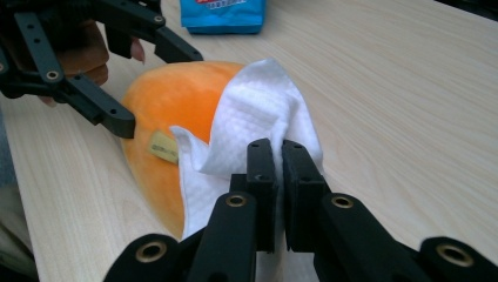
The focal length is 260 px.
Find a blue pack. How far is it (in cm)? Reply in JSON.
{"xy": [223, 14], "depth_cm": 33.3}
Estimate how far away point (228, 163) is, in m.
0.118
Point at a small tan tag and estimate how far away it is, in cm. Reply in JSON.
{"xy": [163, 146], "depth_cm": 12.6}
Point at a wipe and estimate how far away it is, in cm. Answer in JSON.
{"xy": [258, 118], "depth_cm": 12.9}
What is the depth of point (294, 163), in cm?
8.5
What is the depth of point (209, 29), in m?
0.348
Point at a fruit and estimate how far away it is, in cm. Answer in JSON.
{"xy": [169, 100], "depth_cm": 13.3}
